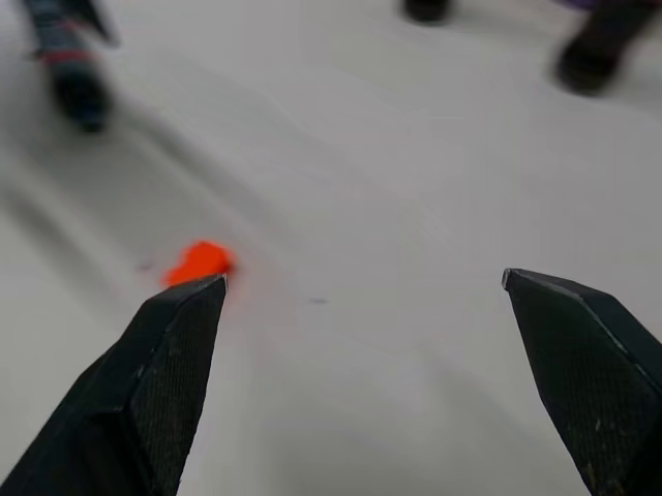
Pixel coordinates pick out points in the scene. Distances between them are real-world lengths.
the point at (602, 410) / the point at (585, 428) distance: 0.6 cm
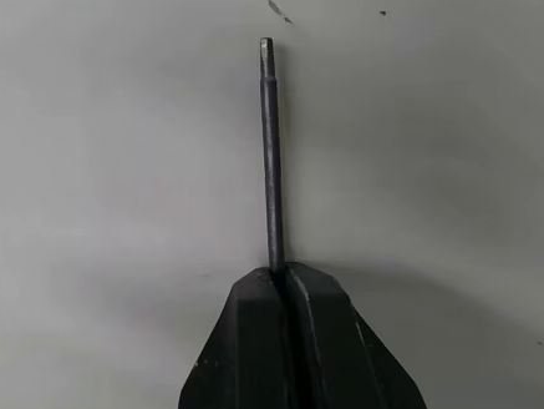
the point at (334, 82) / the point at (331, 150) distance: 1.3 cm
